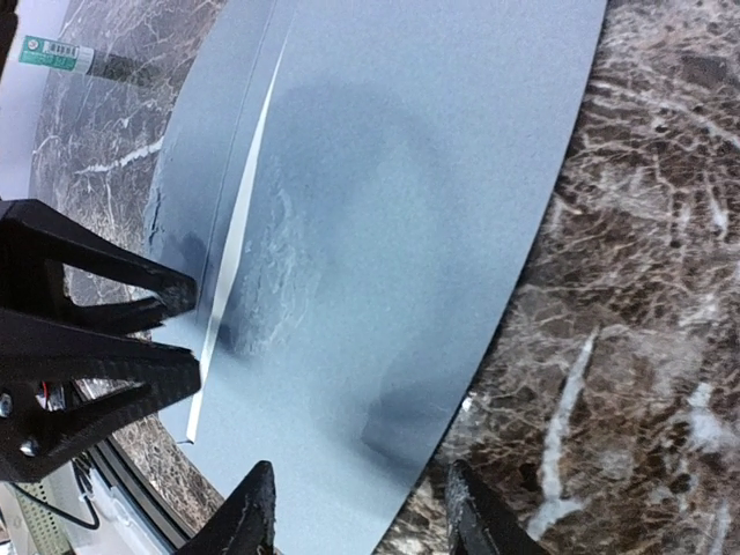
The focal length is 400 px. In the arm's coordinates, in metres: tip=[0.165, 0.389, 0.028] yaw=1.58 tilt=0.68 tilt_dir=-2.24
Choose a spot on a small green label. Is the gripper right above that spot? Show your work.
Small green label: at (47, 52)
Going straight down, the gripper lands at: (388, 457)
Error right in the picture ≈ -0.278 m
Error up in the picture ≈ 0.229 m
Picture right, in the arm's axes = (cos(yaw), sin(yaw)) = (cos(1.58), sin(1.58)) = (-0.009, 1.000)
Picture up, in the arm's axes = (-sin(yaw), cos(yaw)) = (-1.000, -0.009)
Move = error right × picture right + error up × picture up = -0.278 × (-0.009, 1.000) + 0.229 × (-1.000, -0.009) = (-0.226, -0.280) m
Target = tip + move = (0.165, 0.389) + (-0.226, -0.280) = (-0.061, 0.109) m
Length of the move = √((-0.226)² + (-0.280)²) = 0.360 m
Lined up (within 0.02 m)? 0.360 ≥ 0.02, so no
